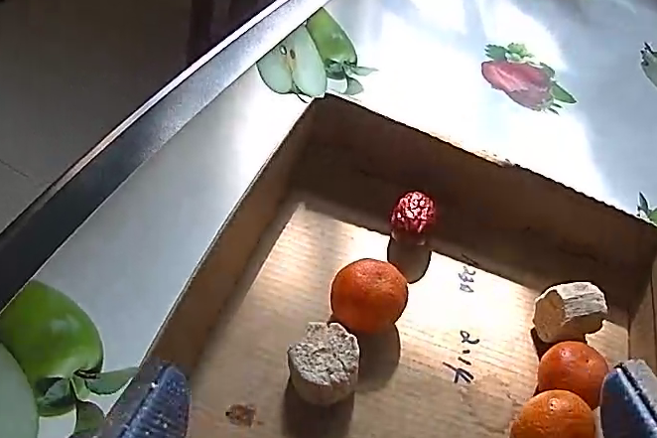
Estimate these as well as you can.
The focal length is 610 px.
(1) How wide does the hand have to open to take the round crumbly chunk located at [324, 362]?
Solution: Roughly 2.6cm
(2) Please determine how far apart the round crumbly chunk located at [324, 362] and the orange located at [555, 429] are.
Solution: Roughly 9.1cm
